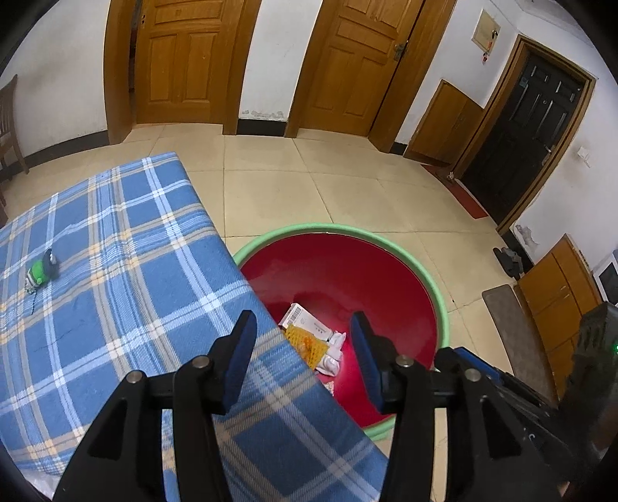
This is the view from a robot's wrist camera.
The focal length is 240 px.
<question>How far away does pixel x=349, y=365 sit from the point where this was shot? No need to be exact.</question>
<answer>Depth: 404 mm.</answer>
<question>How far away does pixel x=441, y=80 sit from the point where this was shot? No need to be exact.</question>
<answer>Depth: 1356 mm.</answer>
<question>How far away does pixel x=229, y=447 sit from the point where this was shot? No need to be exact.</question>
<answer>Depth: 105 mm.</answer>
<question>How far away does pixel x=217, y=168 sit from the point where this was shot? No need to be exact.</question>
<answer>Depth: 1183 mm.</answer>
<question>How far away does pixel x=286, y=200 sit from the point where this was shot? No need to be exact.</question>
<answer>Depth: 1135 mm.</answer>
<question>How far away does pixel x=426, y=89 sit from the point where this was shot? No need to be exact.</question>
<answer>Depth: 1441 mm.</answer>
